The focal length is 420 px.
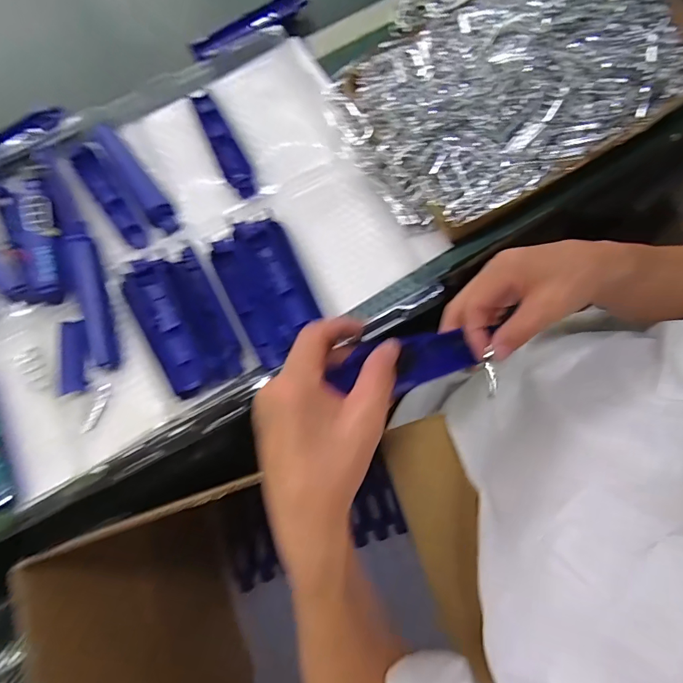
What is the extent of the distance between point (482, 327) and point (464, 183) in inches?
8.59

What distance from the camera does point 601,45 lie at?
0.449 meters

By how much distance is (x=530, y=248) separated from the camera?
0.332 meters

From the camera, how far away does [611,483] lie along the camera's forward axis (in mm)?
289

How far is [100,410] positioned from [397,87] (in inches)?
19.68

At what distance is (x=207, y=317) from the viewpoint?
48.3 centimetres

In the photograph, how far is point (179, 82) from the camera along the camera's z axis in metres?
0.580

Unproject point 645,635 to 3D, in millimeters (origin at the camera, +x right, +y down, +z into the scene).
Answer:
(156, 150, 201)

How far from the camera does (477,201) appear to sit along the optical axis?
0.457 metres

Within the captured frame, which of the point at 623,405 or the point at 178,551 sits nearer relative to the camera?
the point at 623,405

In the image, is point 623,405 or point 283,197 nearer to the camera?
point 623,405

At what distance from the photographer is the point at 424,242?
489 millimetres

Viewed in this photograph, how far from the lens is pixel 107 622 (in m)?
0.495

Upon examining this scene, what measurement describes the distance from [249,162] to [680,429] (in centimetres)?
52.8

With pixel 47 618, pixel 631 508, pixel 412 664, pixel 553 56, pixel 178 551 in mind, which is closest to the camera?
pixel 631 508

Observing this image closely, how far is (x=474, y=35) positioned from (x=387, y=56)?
10.3cm

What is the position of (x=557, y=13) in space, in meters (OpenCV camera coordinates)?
(0.244, -0.370, 0.457)

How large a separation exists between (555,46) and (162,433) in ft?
1.992

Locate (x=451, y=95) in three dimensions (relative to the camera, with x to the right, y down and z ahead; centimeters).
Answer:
(12.5, -27.5, 46.1)

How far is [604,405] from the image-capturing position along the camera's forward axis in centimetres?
34.0

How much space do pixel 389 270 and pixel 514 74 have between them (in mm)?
258

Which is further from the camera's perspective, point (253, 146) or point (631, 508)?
point (253, 146)

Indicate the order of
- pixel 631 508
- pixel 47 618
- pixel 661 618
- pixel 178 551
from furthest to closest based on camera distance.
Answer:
pixel 178 551 → pixel 47 618 → pixel 631 508 → pixel 661 618
